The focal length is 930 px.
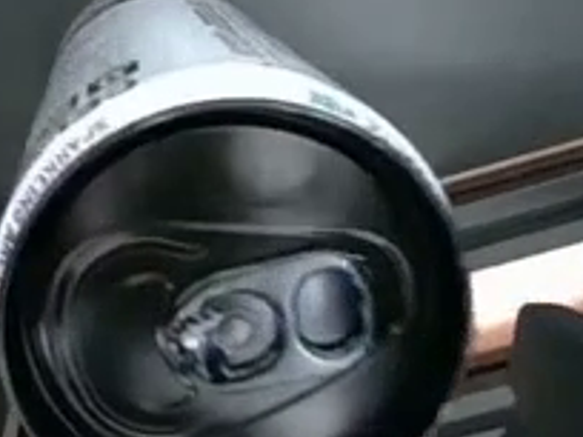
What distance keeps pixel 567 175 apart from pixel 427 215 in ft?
0.555

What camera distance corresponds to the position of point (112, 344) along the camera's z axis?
4.28 inches

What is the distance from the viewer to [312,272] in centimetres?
11.0

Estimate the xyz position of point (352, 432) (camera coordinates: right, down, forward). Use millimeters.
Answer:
(7, 26, 117)

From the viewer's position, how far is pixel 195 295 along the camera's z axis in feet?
0.356

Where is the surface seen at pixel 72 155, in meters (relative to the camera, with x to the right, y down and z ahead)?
(-0.025, -0.007, 0.102)

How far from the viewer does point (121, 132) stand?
0.102 metres

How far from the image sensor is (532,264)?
0.277m

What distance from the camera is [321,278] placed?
111 mm

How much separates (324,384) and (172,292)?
22 mm

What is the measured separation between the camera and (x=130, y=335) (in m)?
0.109

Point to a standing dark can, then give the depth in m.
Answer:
(224, 292), 0.109 m

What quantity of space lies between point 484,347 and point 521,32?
8.9 centimetres

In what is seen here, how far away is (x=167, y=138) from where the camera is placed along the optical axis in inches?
4.07

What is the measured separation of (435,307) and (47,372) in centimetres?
4.6
